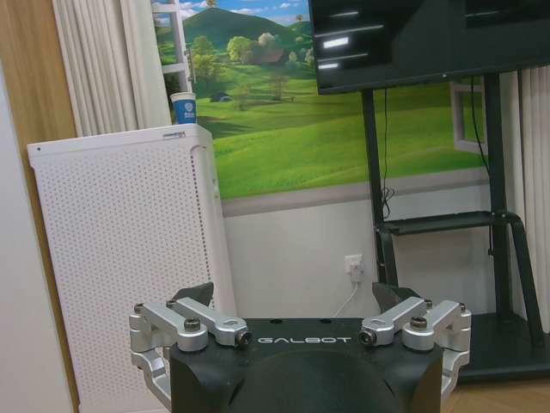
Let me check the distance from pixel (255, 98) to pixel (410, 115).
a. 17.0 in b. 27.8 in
b. 27.8 in
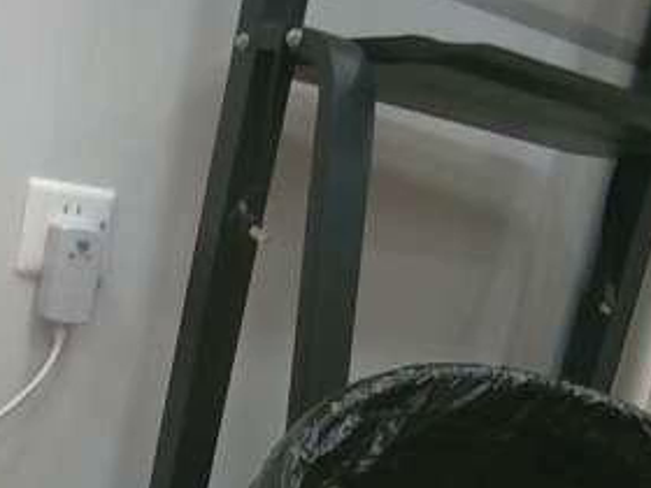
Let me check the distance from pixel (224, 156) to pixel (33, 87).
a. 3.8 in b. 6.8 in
b. 6.8 in
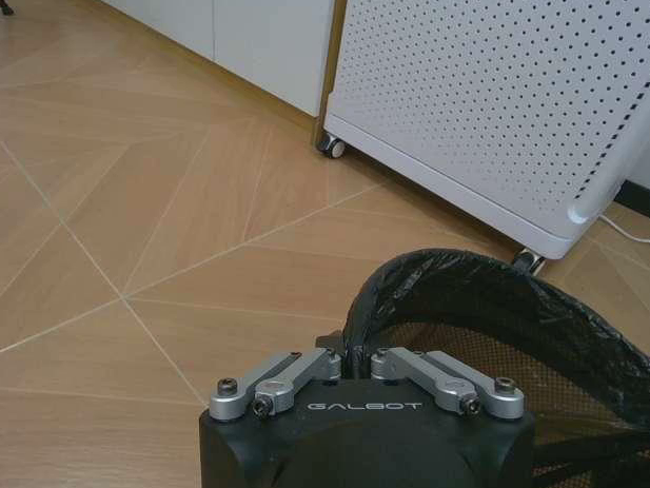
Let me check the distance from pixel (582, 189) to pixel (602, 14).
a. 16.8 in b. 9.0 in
b. 9.0 in
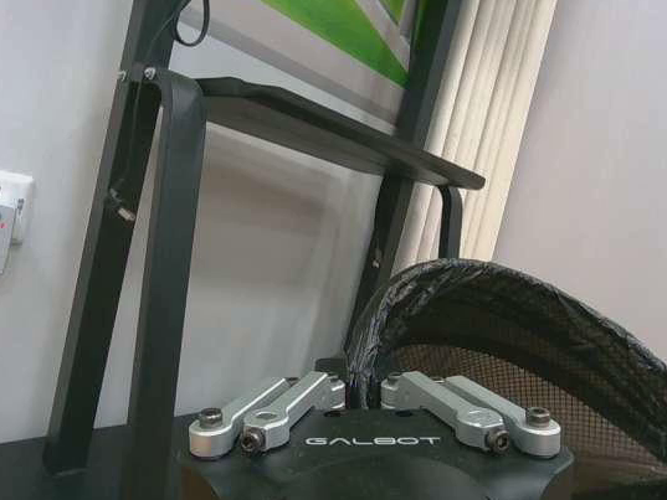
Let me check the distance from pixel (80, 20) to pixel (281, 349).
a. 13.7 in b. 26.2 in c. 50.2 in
b. 26.2 in
